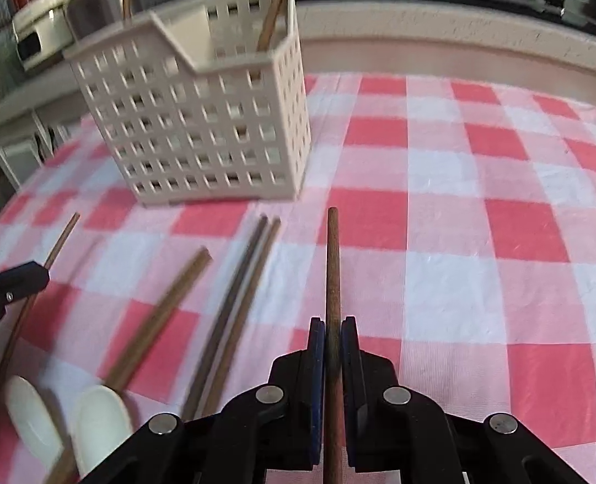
Find out if the basket at (x=198, y=114) is farther than 36cm from the camera -> No
When you look at this picture and think about how far things are from the camera, which would you say is nearer, the point at (x=100, y=436) or the point at (x=408, y=116)? -> The point at (x=100, y=436)
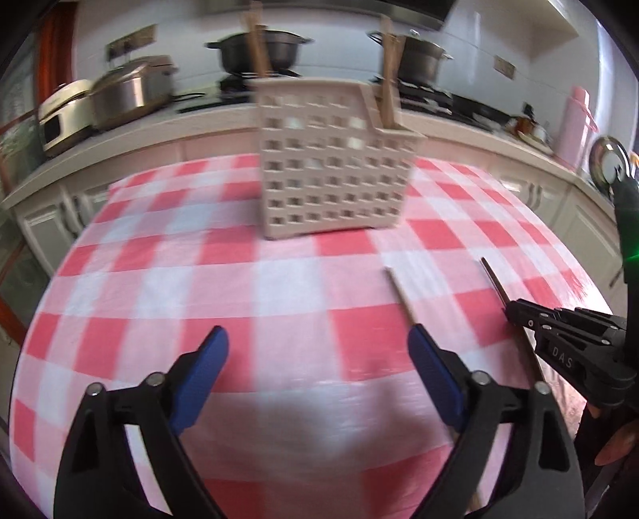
Find out if the checked tablecloth at (x=280, y=288) is farther than 10cm from the camera -> Yes
When you look at this picture and think about how far things are from the camera, which would you say is nearer, the beige perforated utensil caddy at (x=332, y=160) or the black pot at (x=282, y=52)? -> The beige perforated utensil caddy
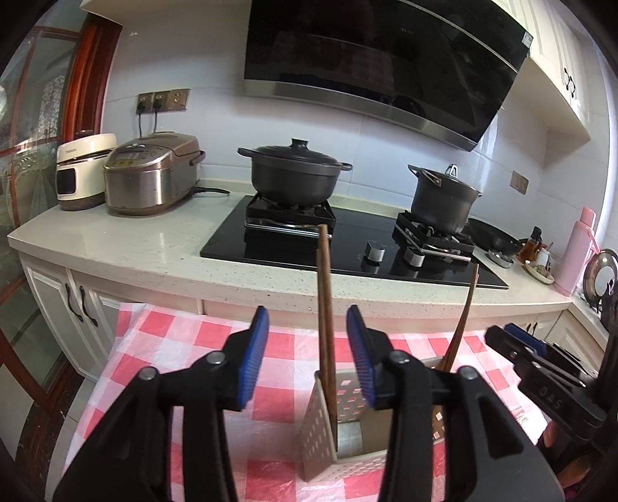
Find out if the point at (x=367, y=201) is farther than 40cm from the camera -> Yes
When you look at this picture and think about how far things are from the camera, which would you say is nearer, the counter at (x=135, y=247) or the white perforated utensil holder at (x=321, y=421)? -> The white perforated utensil holder
